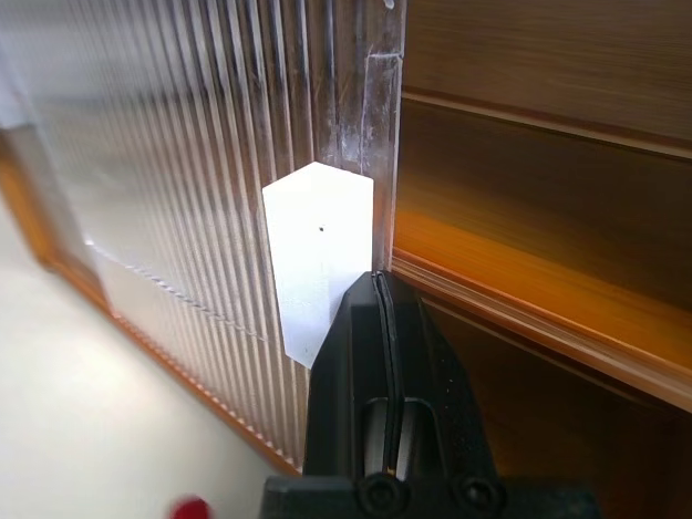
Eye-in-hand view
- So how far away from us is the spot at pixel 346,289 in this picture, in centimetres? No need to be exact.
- roughly 11 cm
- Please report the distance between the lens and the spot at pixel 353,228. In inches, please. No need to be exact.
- roughly 4 in
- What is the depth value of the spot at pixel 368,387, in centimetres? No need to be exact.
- roughly 7 cm
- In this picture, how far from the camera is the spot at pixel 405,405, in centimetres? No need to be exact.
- roughly 7 cm
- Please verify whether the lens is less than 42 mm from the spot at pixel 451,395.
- no
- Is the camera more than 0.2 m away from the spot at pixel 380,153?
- no
